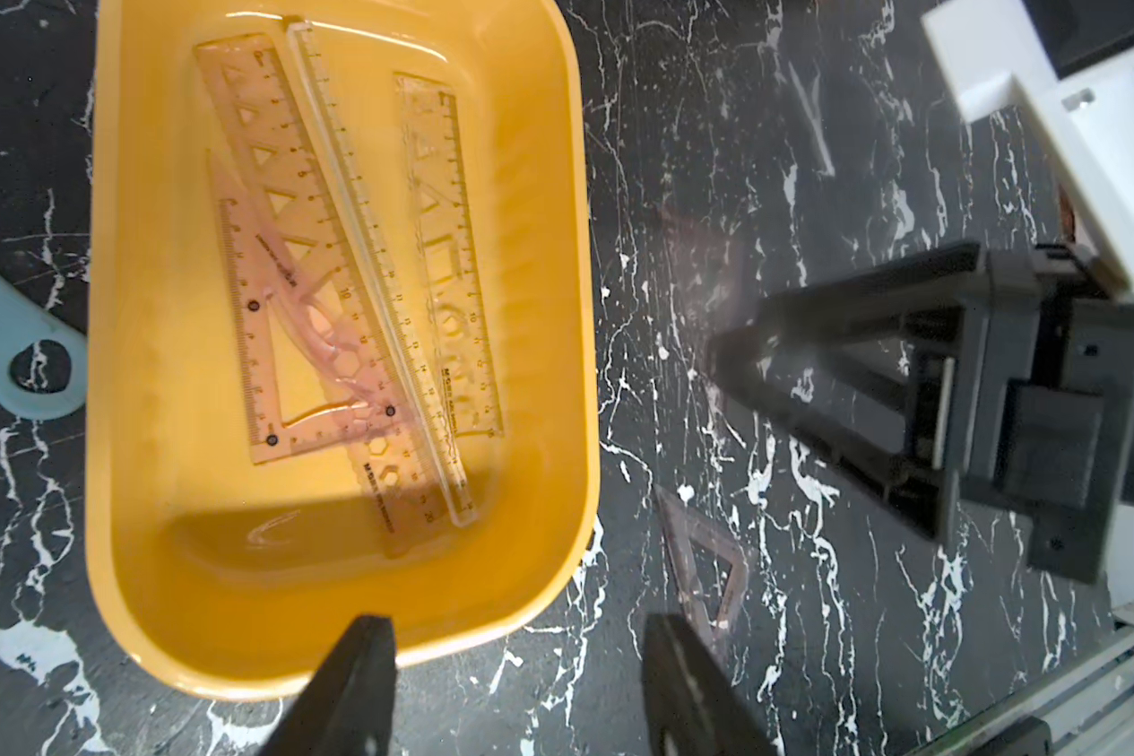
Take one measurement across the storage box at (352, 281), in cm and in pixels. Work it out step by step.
Real size ~ 16.2 cm
Edges: (90, 279), (591, 284)
Apparent size = sqrt((591 - 90)**2 + (284 - 279)**2) = 501 px
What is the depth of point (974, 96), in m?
0.173
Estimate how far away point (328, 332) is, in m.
0.250
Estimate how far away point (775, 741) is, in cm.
34.6
